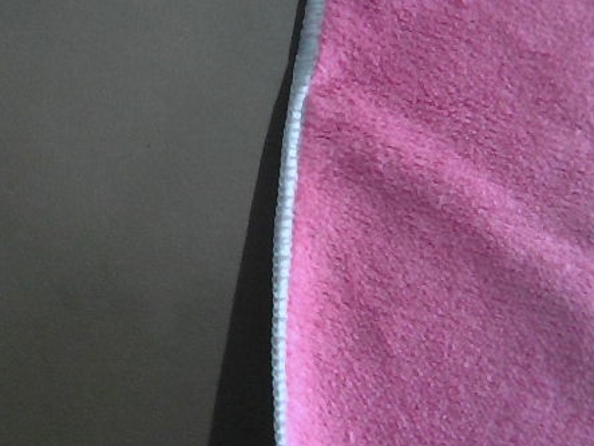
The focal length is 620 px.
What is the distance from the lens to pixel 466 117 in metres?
0.207

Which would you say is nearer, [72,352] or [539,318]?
[72,352]

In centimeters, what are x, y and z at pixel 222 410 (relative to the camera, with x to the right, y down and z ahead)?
(-2.2, 5.4, 18.0)

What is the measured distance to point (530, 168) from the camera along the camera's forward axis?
21.1cm

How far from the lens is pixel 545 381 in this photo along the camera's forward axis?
20.4cm

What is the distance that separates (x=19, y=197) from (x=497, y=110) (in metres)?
0.153

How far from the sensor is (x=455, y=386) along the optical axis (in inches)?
7.76

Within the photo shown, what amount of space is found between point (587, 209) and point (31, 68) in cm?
18.3

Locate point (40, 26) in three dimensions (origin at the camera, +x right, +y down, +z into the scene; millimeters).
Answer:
(-75, -58, 177)

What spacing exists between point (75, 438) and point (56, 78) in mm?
103

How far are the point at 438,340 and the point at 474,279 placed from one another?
0.023 meters

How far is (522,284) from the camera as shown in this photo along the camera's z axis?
20.5cm

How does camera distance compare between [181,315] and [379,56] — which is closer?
[181,315]

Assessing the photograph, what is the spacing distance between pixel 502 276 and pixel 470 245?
14 millimetres

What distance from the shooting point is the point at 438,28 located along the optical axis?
0.209 meters

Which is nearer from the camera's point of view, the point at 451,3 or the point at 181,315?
the point at 181,315

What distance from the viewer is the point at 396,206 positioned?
0.647 feet

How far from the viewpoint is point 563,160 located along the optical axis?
0.215 meters

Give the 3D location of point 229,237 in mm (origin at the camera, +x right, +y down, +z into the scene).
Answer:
(-20, 4, 186)

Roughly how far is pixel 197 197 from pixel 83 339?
0.171 ft

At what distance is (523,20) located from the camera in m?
0.217
